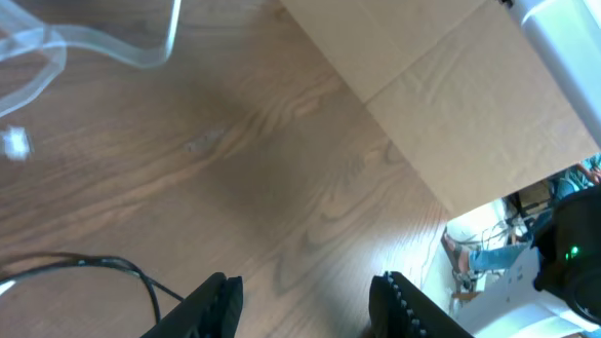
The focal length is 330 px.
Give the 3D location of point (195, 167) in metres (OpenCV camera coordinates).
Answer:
(-0.160, -0.001, 0.511)

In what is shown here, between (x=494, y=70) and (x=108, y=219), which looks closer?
(x=108, y=219)

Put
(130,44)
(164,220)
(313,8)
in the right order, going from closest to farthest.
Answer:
(164,220)
(130,44)
(313,8)

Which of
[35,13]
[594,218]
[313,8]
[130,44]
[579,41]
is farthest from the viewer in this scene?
[313,8]

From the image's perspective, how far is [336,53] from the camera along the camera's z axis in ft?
2.952

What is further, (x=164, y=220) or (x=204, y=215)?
(x=204, y=215)

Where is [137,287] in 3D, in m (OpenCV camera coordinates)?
(-0.189, 0.137, 0.387)

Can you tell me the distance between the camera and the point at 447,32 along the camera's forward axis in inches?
29.18

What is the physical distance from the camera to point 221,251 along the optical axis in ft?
1.542

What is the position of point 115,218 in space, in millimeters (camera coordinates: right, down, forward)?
(-226, 60, 409)

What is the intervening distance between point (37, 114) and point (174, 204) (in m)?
0.196

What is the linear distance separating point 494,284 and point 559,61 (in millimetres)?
244

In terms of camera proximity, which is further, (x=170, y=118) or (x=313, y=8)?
(x=313, y=8)

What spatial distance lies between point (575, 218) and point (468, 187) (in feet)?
2.128

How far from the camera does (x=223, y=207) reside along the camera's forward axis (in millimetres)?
506

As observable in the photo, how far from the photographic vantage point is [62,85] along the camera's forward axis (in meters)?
0.449

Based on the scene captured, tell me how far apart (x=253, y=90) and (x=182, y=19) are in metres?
0.193

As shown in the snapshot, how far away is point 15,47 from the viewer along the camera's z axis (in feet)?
1.436

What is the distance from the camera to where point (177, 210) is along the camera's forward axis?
46.2 cm

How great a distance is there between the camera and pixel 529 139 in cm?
74.9

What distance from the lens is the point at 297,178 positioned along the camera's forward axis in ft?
2.071

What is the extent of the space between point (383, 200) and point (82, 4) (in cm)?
66.9

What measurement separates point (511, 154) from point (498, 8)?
1.081 ft
